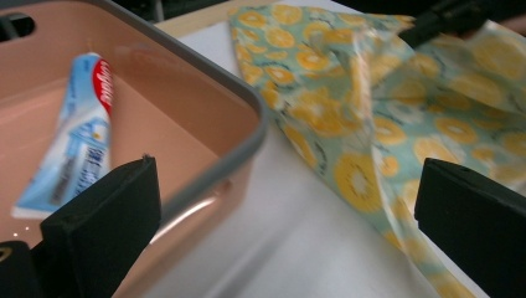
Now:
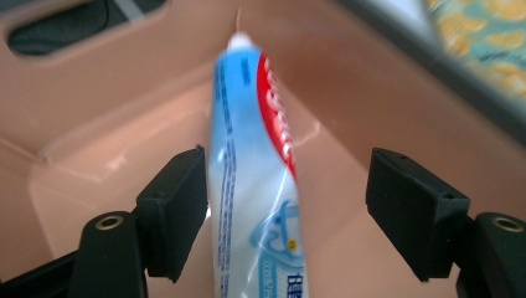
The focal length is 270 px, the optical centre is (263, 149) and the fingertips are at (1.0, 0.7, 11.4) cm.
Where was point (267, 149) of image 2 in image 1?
[92, 97]
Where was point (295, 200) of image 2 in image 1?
[105, 119]
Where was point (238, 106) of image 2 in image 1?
[79, 82]
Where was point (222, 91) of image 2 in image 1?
[71, 77]
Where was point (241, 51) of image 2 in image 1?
[85, 56]
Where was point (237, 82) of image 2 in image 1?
[80, 71]
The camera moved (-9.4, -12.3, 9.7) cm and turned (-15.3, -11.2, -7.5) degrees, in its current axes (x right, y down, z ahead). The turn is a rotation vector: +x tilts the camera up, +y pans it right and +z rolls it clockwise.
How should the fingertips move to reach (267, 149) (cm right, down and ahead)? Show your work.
Match in image 1: (92, 97)
Lens distortion: small
Without the rotation = (92, 97) rotated by (15.3, 11.2, 7.5) degrees = (159, 6)
Shift in y = 6 - 149 = -143 px
Pixels from centre = 6 - 149 = -143 px
Depth = (focal length * move down - pixels from centre * move ahead) / shift = (270 * (-12.3) - (-143) * 9.7) / (-143) = (-3321 - (-1387.1)) / (-143) = -1933.9 / (-143) = 13.5 cm
Right of the camera = (x - centre x) * depth / focal length = (267 - 263) * 13.5 / 270 = 0.2 cm
Down from the camera = (y - centre y) * depth / focal length = (149 - 149) * 13.5 / 270 = 0.0 cm
From the fingertips = (right, down, depth) - fingertips = (0.2, 0.0, 13.5) - (1.0, 0.7, 11.4) = (-0.8, -0.7, 2.1) cm
Would closing now pinch that exact spot? no
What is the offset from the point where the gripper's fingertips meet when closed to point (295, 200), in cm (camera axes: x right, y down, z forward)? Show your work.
Match in image 1: (105, 119)
Lens distortion: small
Without the rotation = (105, 119) rotated by (15.3, 11.2, 7.5) degrees = (170, 31)
Shift in y = 31 - 200 = -169 px
Pixels from centre = 31 - 149 = -118 px
Depth = (focal length * move down - pixels from centre * move ahead) / shift = (270 * (-12.3) - (-118) * 9.7) / (-169) = (-3321 - (-1144.6)) / (-169) = -2176.4 / (-169) = 12.9 cm
Right of the camera = (x - centre x) * depth / focal length = (295 - 263) * 12.9 / 270 = 1.5 cm
Down from the camera = (y - centre y) * depth / focal length = (200 - 149) * 12.9 / 270 = 2.4 cm
From the fingertips = (right, down, depth) - fingertips = (1.5, 2.4, 12.9) - (1.0, 0.7, 11.4) = (0.5, 1.7, 1.5) cm
Would closing now pinch that exact spot? no
